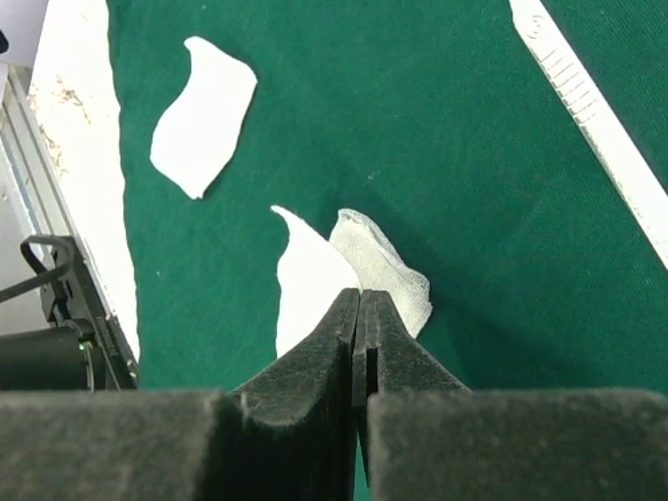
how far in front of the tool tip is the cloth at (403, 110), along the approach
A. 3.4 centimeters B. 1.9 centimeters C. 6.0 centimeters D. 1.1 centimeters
C
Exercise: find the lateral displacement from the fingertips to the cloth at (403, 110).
1.3 centimeters right.
